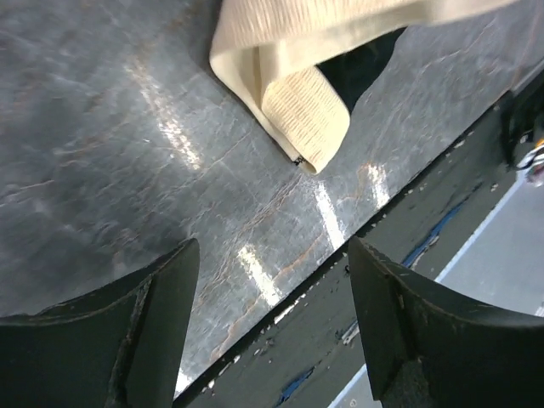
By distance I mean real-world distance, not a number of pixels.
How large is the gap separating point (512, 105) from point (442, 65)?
0.443ft

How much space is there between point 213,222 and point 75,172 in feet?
0.202

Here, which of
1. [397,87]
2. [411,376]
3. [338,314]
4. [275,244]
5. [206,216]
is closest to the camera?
[411,376]

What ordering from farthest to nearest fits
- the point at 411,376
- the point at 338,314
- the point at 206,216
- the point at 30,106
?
1. the point at 338,314
2. the point at 206,216
3. the point at 30,106
4. the point at 411,376

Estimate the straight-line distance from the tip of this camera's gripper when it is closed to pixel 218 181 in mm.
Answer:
39

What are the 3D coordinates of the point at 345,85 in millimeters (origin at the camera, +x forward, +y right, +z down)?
(169, 35, -61)

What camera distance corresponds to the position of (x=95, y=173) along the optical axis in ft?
0.402

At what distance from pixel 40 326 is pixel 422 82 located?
245 millimetres

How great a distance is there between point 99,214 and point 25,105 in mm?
43

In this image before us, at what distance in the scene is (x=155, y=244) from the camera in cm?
14.4

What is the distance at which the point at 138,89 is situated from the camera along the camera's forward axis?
4.86 inches

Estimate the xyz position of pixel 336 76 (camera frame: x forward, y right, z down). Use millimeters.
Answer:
(165, 29, -64)

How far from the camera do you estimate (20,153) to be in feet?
0.353

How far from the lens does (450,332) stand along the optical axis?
2.48 inches

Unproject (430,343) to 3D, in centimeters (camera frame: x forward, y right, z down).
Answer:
(7.1, 3.3, 3.0)

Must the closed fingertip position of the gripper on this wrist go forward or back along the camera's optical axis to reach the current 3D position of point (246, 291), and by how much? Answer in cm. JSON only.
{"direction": "forward", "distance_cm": 3.4}

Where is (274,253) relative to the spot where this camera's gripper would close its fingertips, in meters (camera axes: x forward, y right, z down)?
(0.039, 0.001, 0.009)

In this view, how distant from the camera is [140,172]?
0.132m

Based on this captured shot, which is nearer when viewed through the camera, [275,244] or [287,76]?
[287,76]

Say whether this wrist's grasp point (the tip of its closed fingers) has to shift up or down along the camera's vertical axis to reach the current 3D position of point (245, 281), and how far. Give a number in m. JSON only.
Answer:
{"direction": "down", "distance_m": 0.023}

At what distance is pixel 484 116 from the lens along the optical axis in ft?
0.976

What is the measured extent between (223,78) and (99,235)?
8.0 cm

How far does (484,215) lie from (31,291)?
0.381 meters

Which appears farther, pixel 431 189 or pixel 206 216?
pixel 431 189

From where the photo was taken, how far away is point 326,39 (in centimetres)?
13.9

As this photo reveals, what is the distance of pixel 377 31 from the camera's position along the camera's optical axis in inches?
5.47
